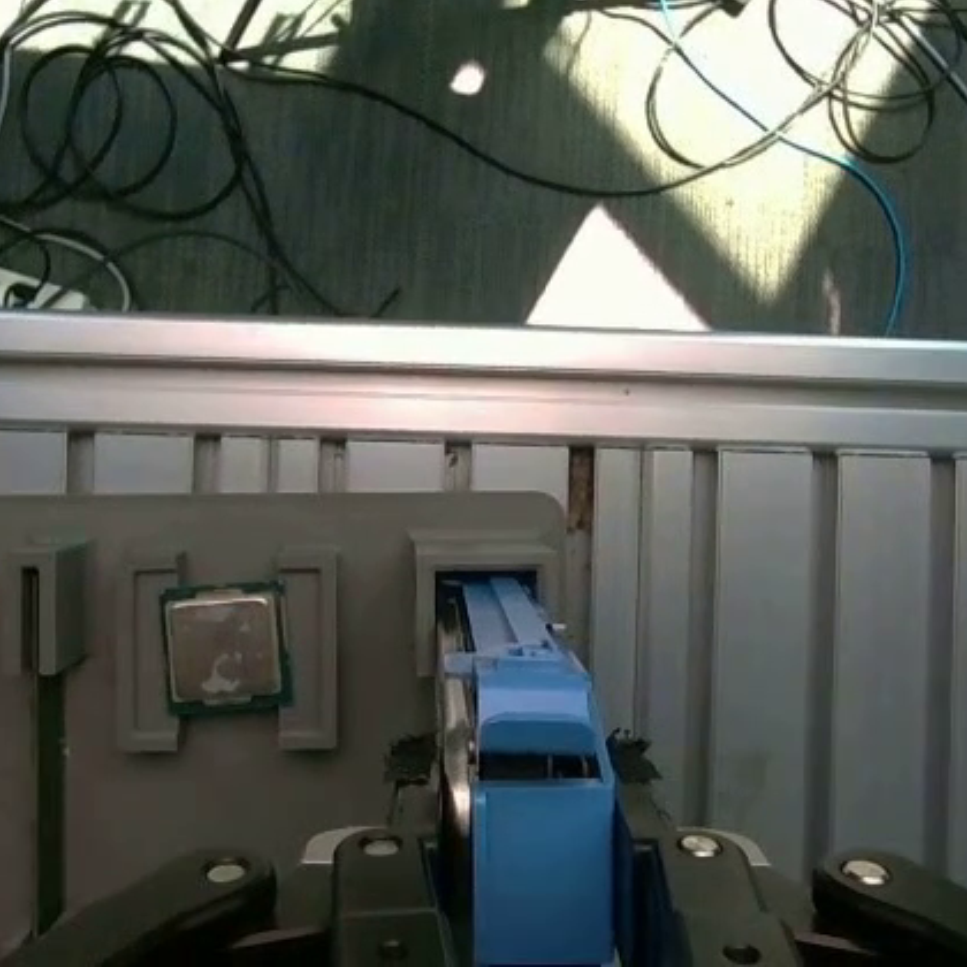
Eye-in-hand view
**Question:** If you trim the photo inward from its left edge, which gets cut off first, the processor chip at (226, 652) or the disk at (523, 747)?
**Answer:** the processor chip

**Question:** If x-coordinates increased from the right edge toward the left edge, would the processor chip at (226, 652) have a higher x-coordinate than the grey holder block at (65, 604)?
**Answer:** no

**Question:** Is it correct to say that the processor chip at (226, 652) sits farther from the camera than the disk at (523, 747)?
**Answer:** yes

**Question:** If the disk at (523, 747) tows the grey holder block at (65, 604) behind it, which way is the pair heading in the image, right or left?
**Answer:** right

